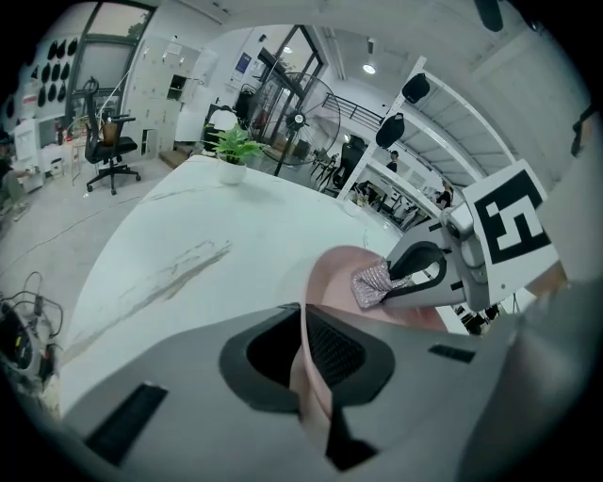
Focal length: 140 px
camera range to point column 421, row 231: 0.134 metres
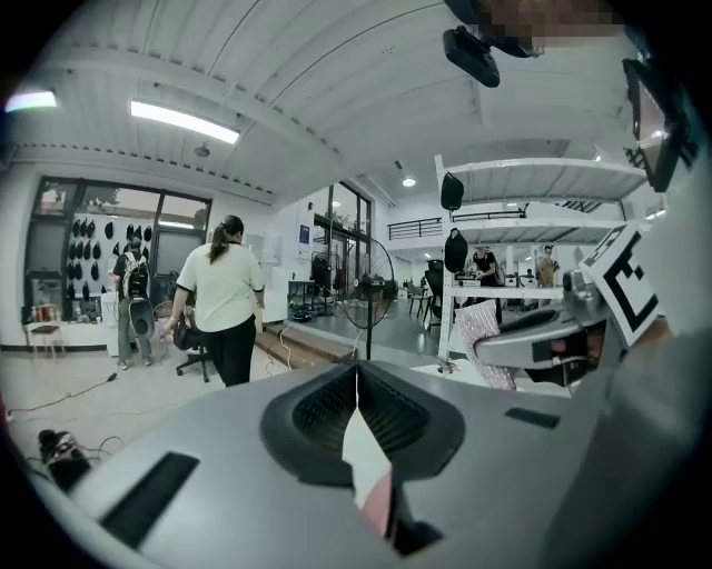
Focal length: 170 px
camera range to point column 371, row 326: 1.474 metres
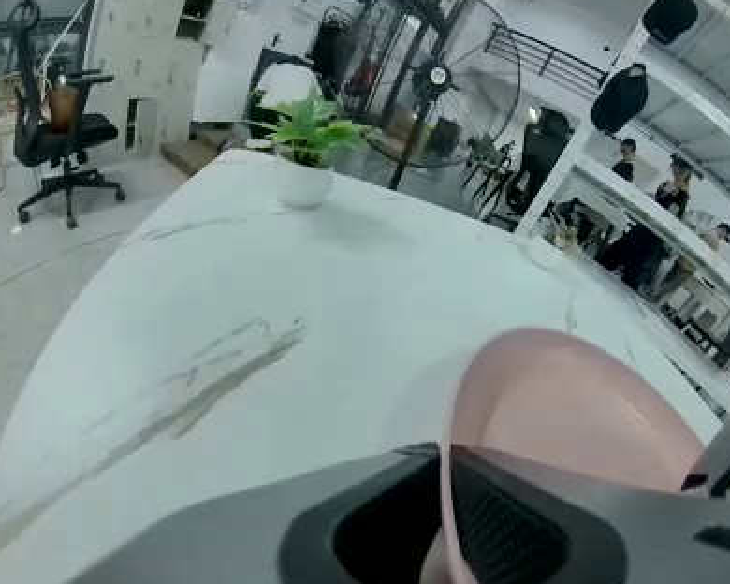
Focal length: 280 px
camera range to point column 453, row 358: 0.171 metres
